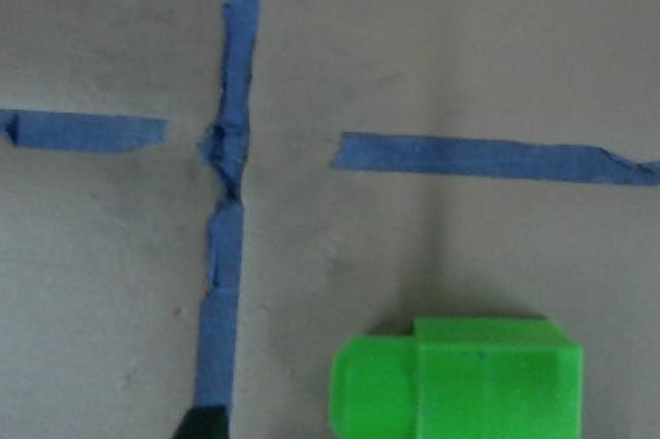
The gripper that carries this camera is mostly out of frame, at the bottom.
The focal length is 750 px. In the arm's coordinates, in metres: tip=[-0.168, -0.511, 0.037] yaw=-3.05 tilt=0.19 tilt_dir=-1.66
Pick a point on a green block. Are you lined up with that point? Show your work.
Green block: at (475, 396)
Going straight down, the gripper lands at: (449, 410)
Offset right in the picture ≈ 0.006 m
Offset up in the picture ≈ 0.003 m
Picture right, in the arm's axes = (cos(yaw), sin(yaw)) = (cos(-3.05), sin(-3.05)) = (-0.996, -0.091)
Picture up, in the arm's axes = (-sin(yaw), cos(yaw)) = (0.091, -0.996)
Move = offset right × picture right + offset up × picture up = 0.006 × (-0.996, -0.091) + 0.003 × (0.091, -0.996) = (-0.006, -0.004) m
Goal = tip + move = (-0.168, -0.511) + (-0.006, -0.004) = (-0.174, -0.515) m
Length of the move = √((-0.006)² + (-0.004)²) = 0.007 m
Lined up (within 0.02 m)? 0.007 < 0.02, so yes
